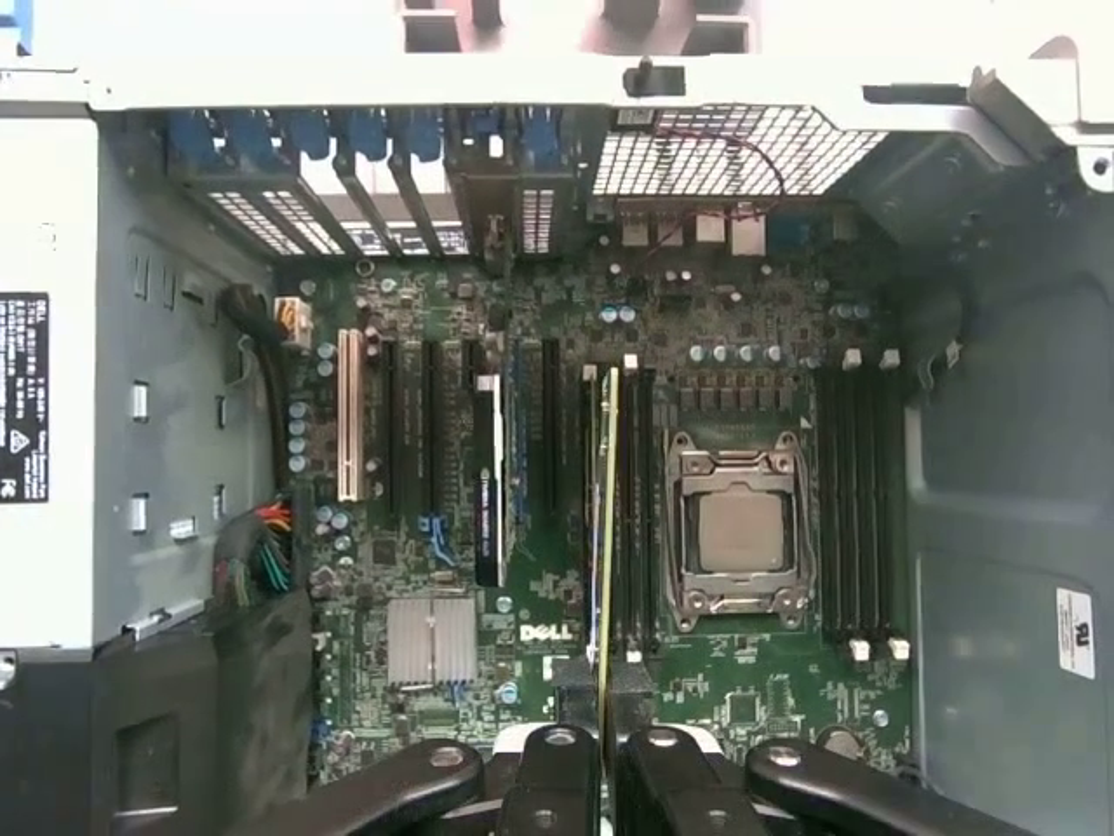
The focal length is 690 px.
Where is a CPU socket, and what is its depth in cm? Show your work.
Pixel: (737, 504)
Opposite edges: (738, 451), (738, 613)
Size in the image = 613 - 451 = 162 px
Real size ≈ 8.3 cm
Depth = focal length · real size / size in the image = 690 · 8.3 / 162 = 35.4 cm
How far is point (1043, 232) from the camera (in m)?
0.263
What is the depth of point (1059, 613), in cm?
26.0
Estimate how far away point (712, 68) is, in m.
0.214
